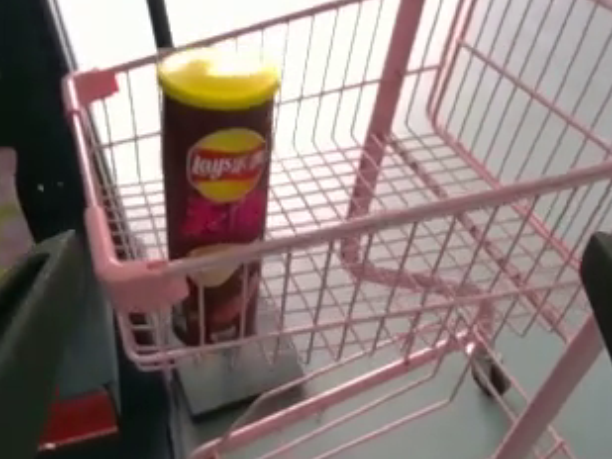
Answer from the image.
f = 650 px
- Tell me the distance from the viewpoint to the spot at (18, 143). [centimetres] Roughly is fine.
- Roughly 72 centimeters.
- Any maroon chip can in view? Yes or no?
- yes
